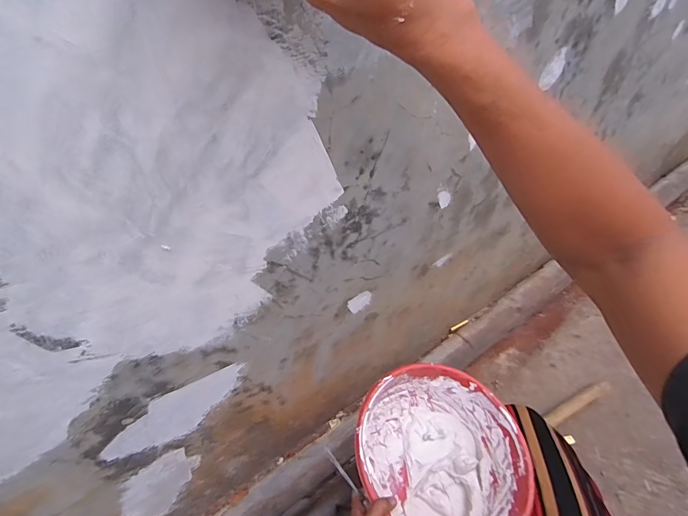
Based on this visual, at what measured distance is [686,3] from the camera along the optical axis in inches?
29.99

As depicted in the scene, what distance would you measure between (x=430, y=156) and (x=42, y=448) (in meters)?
0.557

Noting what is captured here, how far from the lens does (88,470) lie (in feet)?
1.444

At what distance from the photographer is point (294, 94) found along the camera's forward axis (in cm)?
34.5

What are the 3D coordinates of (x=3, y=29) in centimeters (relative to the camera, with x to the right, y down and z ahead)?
(-18.7, -12.5, 20.7)

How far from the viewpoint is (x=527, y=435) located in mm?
662

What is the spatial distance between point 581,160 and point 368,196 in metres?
0.259

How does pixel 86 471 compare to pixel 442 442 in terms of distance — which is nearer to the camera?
pixel 86 471

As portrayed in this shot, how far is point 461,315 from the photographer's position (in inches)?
39.27

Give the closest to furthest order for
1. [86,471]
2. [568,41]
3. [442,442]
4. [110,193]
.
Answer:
1. [110,193]
2. [86,471]
3. [568,41]
4. [442,442]

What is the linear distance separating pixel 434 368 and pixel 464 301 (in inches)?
13.02

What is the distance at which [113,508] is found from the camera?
1.717ft

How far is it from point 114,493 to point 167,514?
0.524 ft

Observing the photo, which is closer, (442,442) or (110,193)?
(110,193)

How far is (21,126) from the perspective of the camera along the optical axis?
9.31 inches

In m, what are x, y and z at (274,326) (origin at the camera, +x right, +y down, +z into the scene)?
(-0.095, 0.092, 0.520)

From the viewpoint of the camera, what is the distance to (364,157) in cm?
45.0

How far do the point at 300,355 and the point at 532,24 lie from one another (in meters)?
0.541

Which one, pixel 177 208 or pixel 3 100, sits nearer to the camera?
pixel 3 100

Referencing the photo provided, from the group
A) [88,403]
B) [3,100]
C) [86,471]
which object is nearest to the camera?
[3,100]

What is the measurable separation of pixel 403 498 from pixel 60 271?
572mm

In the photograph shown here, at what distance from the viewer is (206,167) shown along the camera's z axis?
33.2 cm

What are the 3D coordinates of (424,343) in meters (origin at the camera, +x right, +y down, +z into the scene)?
(0.191, 0.208, 0.960)
